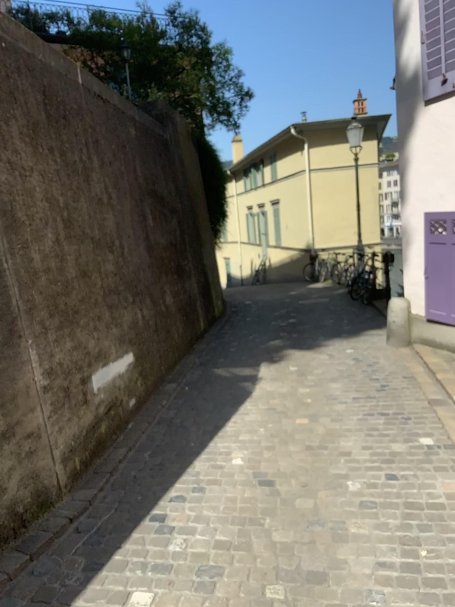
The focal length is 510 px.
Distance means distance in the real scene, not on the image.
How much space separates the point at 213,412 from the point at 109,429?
0.94 metres

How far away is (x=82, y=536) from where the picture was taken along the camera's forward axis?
2.50 metres

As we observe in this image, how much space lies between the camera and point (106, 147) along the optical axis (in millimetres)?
4781

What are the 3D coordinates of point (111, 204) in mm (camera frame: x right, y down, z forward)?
(-1049, -876, 4586)

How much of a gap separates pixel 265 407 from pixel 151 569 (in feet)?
7.06

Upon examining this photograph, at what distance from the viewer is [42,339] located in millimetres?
2891

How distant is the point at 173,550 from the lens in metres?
2.34

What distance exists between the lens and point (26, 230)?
2904 mm

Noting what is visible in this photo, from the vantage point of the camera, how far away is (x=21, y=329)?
8.81 ft

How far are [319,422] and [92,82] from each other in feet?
11.8

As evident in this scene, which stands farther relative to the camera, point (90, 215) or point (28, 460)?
point (90, 215)

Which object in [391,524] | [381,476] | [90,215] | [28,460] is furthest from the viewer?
[90,215]

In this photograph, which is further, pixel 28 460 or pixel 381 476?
pixel 381 476

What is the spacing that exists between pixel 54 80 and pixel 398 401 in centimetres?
363

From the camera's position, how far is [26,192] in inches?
117

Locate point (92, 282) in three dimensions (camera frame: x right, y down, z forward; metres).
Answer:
(-1.01, -0.14, 3.80)

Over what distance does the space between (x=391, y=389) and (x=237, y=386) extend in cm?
141

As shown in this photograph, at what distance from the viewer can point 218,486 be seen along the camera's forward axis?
115 inches

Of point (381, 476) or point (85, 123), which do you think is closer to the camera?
point (381, 476)

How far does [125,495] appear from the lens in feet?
9.51

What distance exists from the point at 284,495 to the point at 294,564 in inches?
22.8

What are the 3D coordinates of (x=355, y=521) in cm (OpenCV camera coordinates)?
(62, 107, 248)

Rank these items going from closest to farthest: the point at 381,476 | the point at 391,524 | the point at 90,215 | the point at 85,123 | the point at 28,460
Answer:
the point at 391,524 → the point at 28,460 → the point at 381,476 → the point at 90,215 → the point at 85,123
